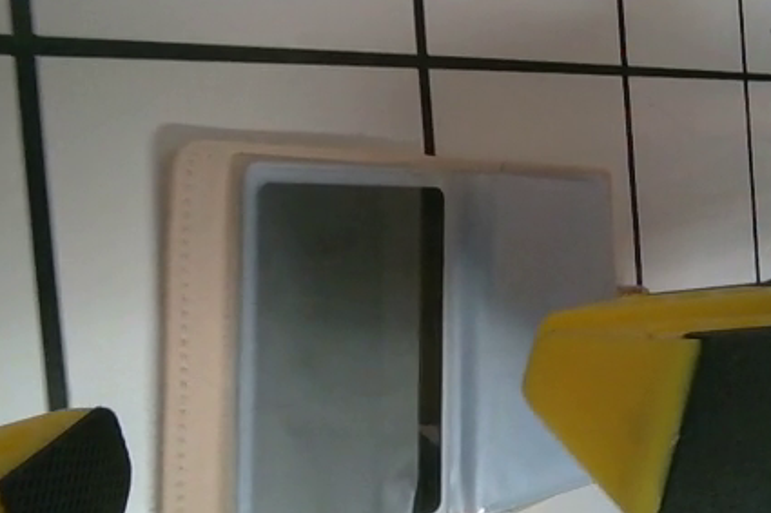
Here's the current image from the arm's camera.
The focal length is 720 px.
### State whether the dark card at [341, 361] appears left or right of the gripper.
left

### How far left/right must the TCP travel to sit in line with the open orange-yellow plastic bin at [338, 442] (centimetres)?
Not in this picture.

